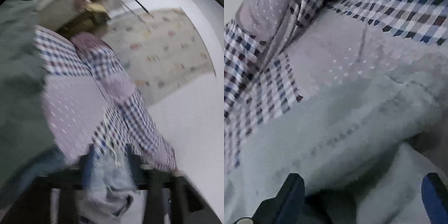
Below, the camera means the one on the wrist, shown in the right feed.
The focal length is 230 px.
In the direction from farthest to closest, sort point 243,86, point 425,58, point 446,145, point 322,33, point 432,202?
1. point 243,86
2. point 322,33
3. point 425,58
4. point 446,145
5. point 432,202

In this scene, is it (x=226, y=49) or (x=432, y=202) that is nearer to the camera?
(x=432, y=202)

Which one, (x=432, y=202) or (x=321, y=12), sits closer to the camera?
(x=432, y=202)

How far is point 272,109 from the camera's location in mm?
612

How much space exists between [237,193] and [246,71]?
0.528m

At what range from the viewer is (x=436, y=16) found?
0.400 metres

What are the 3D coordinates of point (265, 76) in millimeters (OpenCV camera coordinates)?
(-257, -127, 826)

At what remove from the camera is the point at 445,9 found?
1.278 feet

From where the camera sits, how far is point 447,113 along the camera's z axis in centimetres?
25.6

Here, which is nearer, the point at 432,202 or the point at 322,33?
the point at 432,202

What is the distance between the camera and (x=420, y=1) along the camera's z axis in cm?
47.4

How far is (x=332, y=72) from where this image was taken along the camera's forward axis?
53.4cm

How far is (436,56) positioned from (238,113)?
2.235 ft

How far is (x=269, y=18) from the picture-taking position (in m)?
0.814

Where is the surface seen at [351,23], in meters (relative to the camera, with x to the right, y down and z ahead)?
(0.040, -0.262, 0.662)

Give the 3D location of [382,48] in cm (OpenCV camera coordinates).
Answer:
(9.5, -13.5, 47.6)

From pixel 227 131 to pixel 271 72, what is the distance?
10.22 inches

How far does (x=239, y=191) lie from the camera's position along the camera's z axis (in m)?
0.473

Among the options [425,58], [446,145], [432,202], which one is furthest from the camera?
[425,58]

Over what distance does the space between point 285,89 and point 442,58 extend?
43.3 centimetres

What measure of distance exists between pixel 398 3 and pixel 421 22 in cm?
14.9

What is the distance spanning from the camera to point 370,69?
44.9 cm

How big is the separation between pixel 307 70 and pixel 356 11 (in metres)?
0.263
